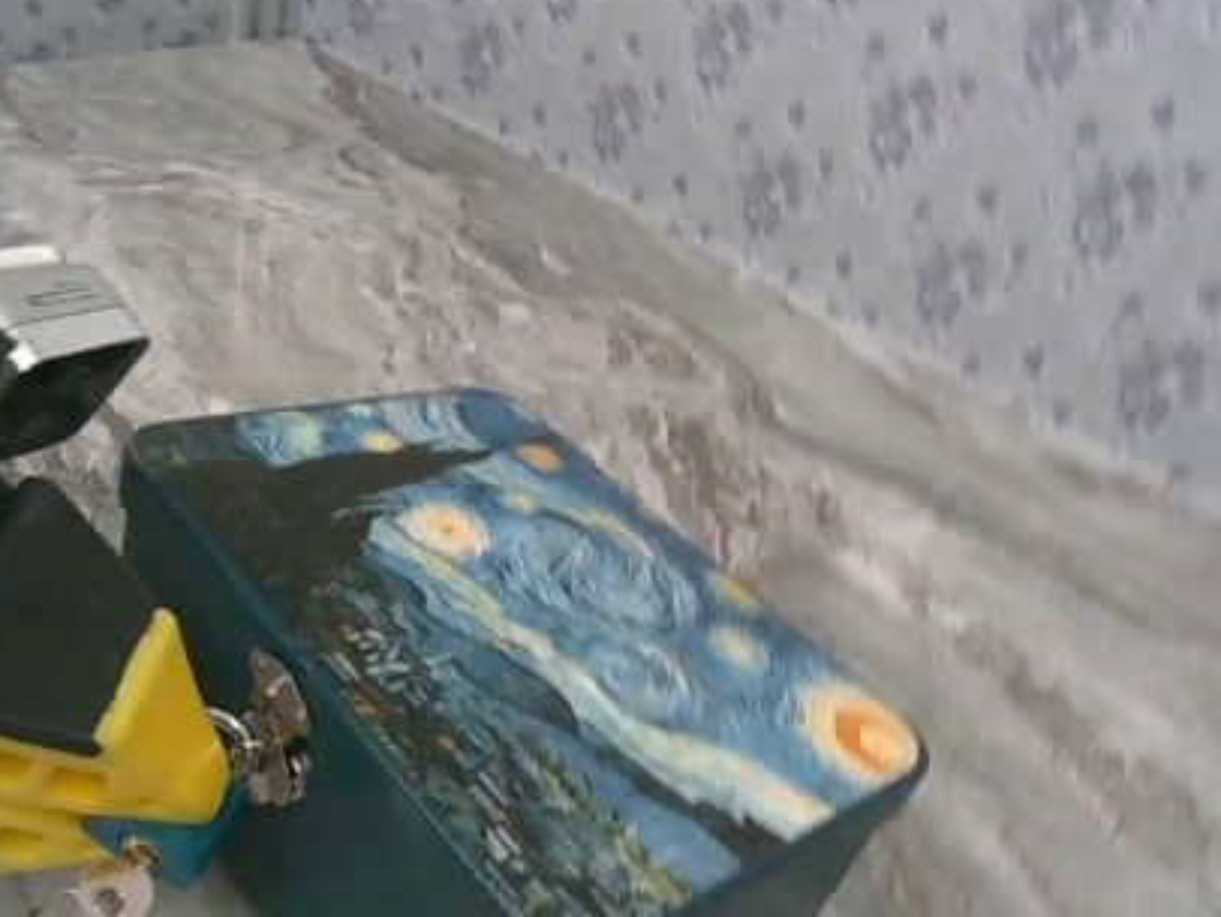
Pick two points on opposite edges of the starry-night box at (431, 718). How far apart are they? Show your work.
Actual span ~ 14.3 cm
Edge pixels: (227, 867), (680, 538)
Span in the image = sqrt((680 - 227)**2 + (867 - 538)**2) = 560 px
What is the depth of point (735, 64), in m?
0.662
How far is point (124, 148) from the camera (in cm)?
63.3
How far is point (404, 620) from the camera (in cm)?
25.7
